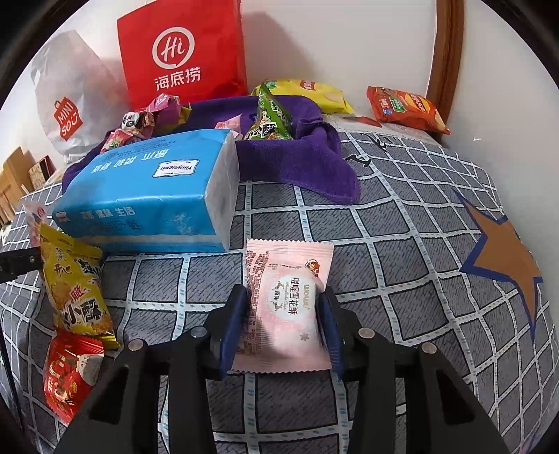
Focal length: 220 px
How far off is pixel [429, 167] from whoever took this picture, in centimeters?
22.6 centimeters
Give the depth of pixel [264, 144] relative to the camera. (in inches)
6.6 inches
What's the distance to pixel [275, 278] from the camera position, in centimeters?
10.8 centimeters
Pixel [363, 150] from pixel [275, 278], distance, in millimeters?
198 millimeters
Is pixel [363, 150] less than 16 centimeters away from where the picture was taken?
nope
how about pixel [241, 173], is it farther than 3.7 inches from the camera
yep
